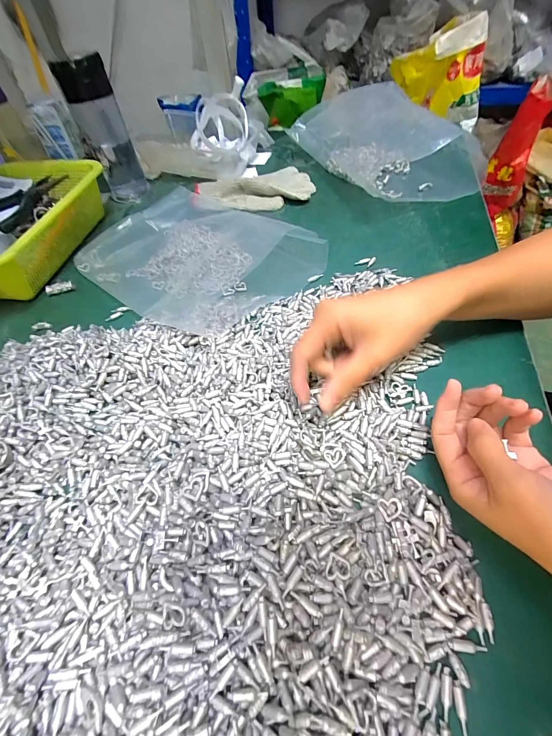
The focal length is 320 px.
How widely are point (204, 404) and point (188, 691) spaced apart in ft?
0.579

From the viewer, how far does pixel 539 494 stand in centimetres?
17.0

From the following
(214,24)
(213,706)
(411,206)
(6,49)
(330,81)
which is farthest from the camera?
(6,49)

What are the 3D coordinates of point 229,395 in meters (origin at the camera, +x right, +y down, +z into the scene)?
(-0.041, 0.024, 0.282)

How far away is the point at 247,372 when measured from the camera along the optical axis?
29.2cm

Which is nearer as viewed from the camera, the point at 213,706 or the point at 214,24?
the point at 213,706

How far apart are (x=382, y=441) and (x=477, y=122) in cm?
157.8

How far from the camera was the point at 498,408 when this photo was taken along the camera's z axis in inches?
8.35

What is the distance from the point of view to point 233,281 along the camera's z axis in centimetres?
39.9

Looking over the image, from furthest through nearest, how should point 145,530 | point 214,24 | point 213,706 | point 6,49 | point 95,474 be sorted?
point 6,49 → point 214,24 → point 95,474 → point 145,530 → point 213,706

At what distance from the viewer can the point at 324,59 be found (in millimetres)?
1517

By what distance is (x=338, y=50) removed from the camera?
1460 mm

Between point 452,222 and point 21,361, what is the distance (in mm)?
539

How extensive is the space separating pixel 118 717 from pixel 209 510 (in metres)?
0.108

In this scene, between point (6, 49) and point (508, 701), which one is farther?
point (6, 49)

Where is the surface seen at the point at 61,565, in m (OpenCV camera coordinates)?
(-0.141, 0.130, 0.212)

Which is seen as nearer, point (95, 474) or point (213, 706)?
point (213, 706)

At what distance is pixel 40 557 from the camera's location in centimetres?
22.1

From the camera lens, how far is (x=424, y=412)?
26.6 centimetres

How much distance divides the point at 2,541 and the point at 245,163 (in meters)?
0.651

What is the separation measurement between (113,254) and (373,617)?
496mm

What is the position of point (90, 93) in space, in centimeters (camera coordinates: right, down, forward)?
(-26.5, -39.1, 46.1)

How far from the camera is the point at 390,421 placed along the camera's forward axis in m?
0.254
